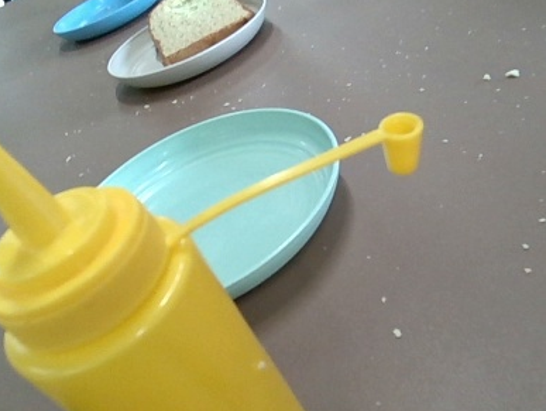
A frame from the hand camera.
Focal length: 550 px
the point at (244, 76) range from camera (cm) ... 54.8
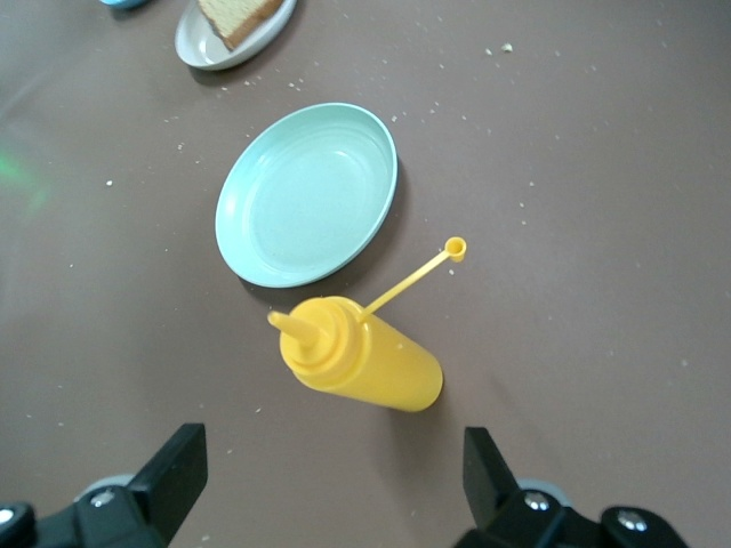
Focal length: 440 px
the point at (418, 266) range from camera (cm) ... 36.7
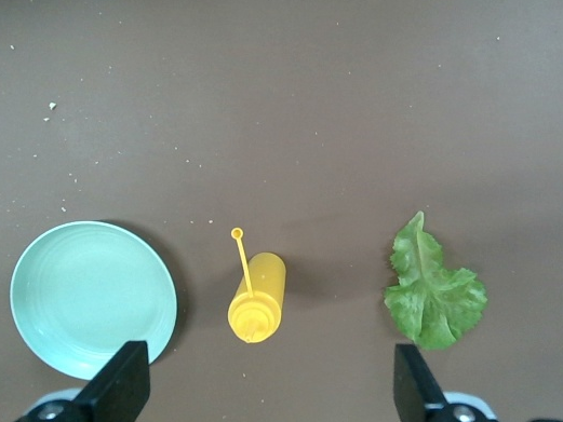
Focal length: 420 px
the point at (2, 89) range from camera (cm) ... 49.6
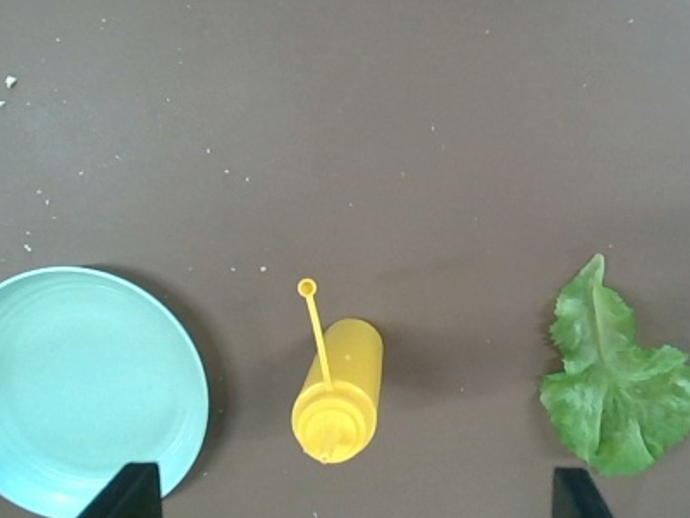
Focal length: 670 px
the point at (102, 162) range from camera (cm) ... 50.6
